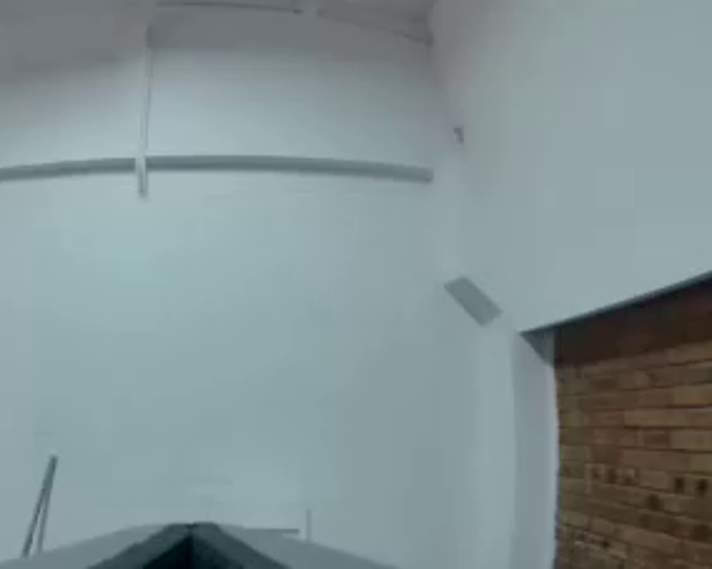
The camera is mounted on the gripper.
Does the surface at (419, 131) or the surface at (382, 362) sit farther from the camera? The surface at (419, 131).
Tell me: the surface at (83, 149) or the surface at (304, 28), which is nearer the camera? The surface at (83, 149).
If I'm looking through this camera, how far away is the surface at (23, 116) (metres)? Roughly 1.19 m.
Checking: how far is the surface at (452, 322) from my camera right now (metres)? Roughly 1.63 m.
The surface at (274, 462) — depth (metres)? Roughly 1.21 m.
How much is the distance from the surface at (419, 131) to the surface at (23, 116) (metres)? Roughly 1.79 m.
If I drew a straight line from the surface at (274, 462) to the surface at (83, 149), how long would it be (metres)? Roughly 1.45 m.
